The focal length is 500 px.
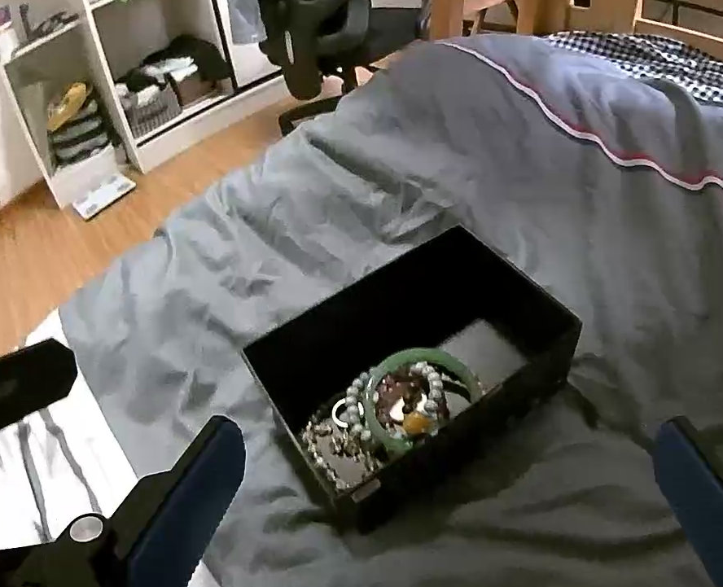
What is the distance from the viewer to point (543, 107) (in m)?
0.468

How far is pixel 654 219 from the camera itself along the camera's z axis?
0.371m

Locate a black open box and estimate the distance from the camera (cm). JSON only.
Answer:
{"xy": [517, 301], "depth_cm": 31.7}

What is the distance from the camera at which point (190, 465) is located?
91 mm

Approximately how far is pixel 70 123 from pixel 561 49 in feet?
6.674

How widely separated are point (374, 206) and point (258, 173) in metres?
0.111

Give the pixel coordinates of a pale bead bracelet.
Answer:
(358, 403)

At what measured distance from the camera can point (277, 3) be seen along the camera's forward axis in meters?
1.344

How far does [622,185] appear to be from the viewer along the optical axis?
16.09 inches

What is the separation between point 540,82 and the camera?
0.484m

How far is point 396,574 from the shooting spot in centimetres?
23.4

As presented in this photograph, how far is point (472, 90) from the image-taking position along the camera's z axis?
445mm

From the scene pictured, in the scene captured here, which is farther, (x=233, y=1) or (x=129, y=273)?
(x=233, y=1)

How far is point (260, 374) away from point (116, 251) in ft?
4.938

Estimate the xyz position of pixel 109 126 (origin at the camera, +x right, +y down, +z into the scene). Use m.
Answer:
(-1.152, -0.719, 1.962)

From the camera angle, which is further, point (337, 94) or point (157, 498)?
point (337, 94)

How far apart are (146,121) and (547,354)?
2.166m

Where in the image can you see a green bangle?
[388,435]

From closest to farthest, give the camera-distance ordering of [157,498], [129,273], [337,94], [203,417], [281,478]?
[157,498], [281,478], [203,417], [129,273], [337,94]

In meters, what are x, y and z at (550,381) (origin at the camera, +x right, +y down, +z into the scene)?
(0.117, 0.056, 0.297)
